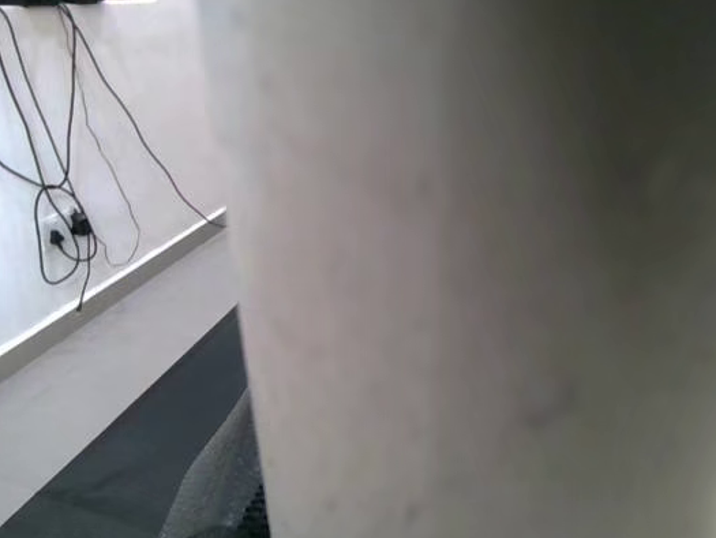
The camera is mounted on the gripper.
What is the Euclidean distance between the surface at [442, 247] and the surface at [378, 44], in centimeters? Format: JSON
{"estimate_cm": 1.7}
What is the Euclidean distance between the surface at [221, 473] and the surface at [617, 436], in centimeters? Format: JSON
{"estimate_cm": 4.8}
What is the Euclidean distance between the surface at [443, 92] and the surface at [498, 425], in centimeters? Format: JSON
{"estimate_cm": 3.0}
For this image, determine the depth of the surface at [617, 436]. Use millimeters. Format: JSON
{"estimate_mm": 51}
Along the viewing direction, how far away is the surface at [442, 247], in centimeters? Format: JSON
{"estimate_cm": 4.7}
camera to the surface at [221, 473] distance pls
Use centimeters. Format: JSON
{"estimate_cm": 7.1}
